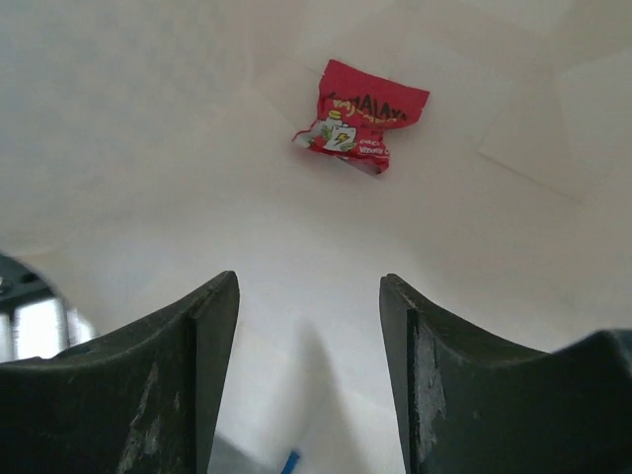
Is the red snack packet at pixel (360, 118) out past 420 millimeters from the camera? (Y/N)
N
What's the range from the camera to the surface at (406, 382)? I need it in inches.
approx. 4.2 inches
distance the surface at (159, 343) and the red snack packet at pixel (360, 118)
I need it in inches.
approx. 10.6 inches
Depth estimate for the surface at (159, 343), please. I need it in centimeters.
approx. 7.8 centimeters
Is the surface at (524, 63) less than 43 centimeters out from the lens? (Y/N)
Y
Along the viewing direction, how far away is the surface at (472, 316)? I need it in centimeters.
approx. 25.7 centimeters
